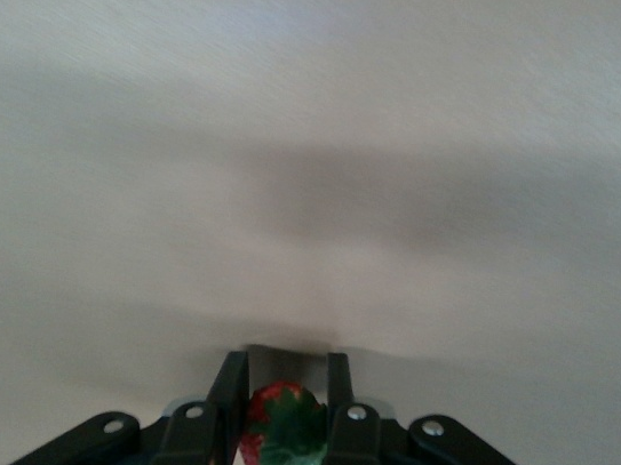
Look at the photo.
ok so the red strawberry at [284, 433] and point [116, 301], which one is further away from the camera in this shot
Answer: Probably point [116, 301].
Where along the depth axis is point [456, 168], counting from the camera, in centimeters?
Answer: It's 14.2 centimeters away.
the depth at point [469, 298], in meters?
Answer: About 0.153 meters from the camera.
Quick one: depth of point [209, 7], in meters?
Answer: Roughly 0.134 meters.
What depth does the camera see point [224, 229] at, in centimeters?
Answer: Estimated at 15.3 centimeters.
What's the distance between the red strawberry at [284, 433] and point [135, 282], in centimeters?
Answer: Roughly 7.4 centimeters.
